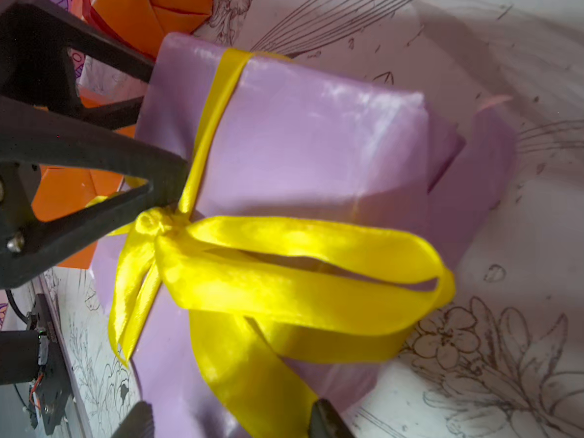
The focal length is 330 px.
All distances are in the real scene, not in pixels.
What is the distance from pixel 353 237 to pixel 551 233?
0.273ft

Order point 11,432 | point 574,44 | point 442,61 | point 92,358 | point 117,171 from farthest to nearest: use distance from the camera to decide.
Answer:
point 11,432, point 92,358, point 442,61, point 574,44, point 117,171

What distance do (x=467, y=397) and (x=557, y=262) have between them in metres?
0.05

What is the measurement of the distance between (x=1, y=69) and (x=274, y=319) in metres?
0.14

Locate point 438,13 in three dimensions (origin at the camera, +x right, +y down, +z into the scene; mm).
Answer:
(61, -83, 163)

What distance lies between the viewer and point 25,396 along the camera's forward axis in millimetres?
420

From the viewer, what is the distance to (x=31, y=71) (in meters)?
0.14

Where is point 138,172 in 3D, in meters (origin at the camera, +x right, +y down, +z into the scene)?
(-0.054, -0.015, 0.108)

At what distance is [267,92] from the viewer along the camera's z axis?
10.4 cm

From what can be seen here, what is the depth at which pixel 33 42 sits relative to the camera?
13.8cm

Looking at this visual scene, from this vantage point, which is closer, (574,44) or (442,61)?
(574,44)

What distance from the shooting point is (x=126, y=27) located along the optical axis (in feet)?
0.88

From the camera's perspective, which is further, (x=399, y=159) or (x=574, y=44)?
(x=574, y=44)

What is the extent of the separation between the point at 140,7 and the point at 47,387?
16.37 inches

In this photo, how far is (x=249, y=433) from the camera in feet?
0.30

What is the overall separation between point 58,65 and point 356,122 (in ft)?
0.49

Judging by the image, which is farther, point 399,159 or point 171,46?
point 171,46

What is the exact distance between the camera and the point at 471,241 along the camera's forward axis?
5.42 inches

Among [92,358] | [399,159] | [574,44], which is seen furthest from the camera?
[92,358]

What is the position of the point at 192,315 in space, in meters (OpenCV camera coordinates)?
(-0.031, 0.028, 0.097)

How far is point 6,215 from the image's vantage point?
91 millimetres

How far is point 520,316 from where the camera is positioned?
0.12 meters

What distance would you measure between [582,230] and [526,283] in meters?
0.02
